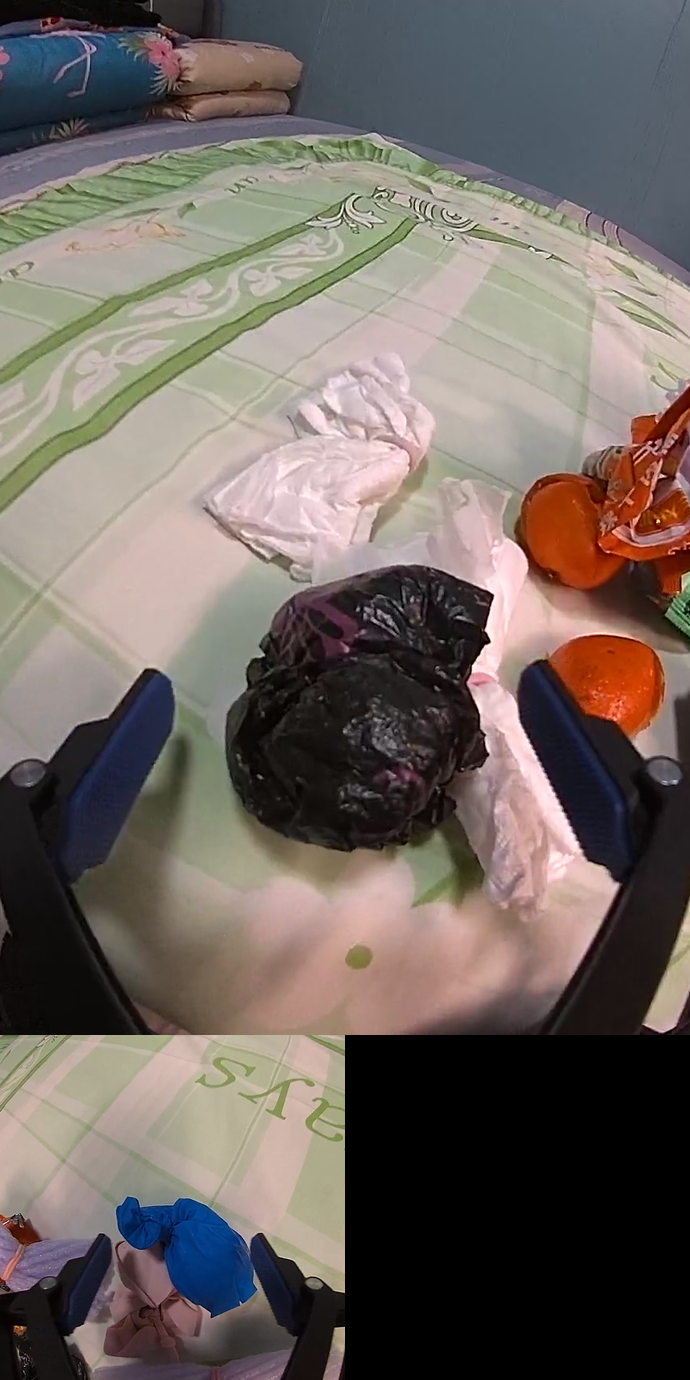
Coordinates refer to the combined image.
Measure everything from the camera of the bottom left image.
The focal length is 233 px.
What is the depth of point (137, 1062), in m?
0.26
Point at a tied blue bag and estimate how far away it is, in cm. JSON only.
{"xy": [199, 1251], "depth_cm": 11.0}
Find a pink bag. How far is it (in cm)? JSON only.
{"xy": [153, 1316], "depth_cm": 12.7}
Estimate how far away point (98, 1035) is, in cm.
31.3
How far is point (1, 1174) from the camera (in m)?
0.23
